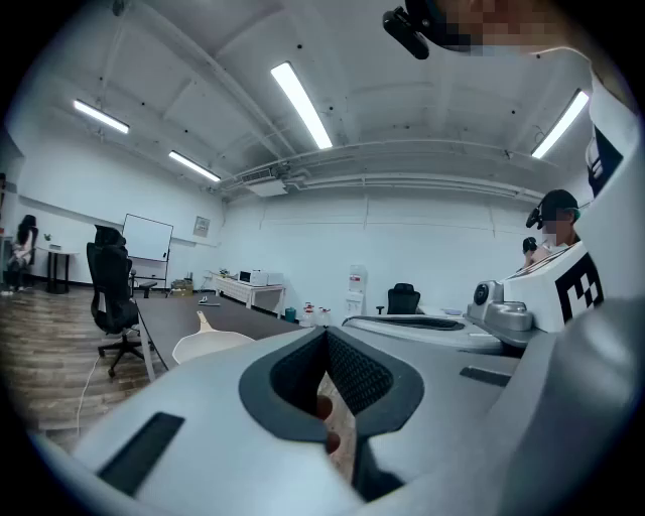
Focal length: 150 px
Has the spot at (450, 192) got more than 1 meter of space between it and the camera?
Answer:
yes
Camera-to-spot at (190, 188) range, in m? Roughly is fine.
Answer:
3.5 meters
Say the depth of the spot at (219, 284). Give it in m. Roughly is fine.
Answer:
2.7 meters
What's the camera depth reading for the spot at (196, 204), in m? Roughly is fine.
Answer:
3.7 meters
